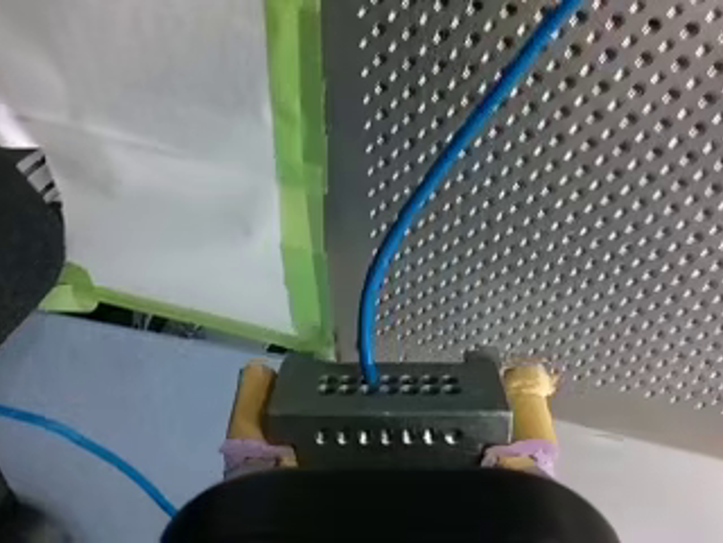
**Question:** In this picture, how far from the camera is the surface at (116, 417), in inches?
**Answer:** 32.9 inches

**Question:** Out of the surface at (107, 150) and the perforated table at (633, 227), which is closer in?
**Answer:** The perforated table at (633, 227)

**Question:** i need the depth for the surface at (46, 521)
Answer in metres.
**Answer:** 1.020 metres

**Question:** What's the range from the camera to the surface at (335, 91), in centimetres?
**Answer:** 47.6 centimetres

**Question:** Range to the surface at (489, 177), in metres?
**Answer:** 0.483 metres

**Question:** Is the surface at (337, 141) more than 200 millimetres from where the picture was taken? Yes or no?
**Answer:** Yes

